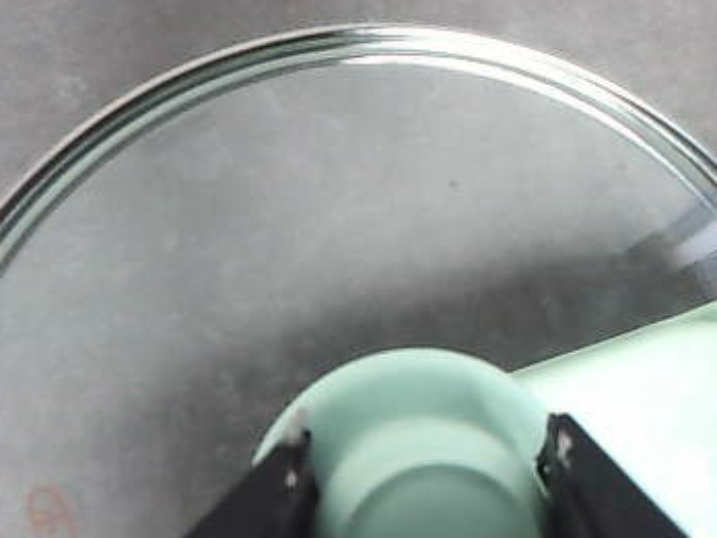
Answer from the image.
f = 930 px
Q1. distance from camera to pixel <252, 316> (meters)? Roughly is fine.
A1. 0.39 m.

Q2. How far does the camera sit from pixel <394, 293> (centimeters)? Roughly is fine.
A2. 39 cm.

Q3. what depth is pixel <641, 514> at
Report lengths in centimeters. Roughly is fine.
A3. 9 cm.

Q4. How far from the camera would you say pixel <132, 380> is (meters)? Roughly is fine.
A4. 0.38 m.

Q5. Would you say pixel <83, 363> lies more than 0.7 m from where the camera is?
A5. Nope.

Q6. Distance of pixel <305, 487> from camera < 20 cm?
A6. Yep.

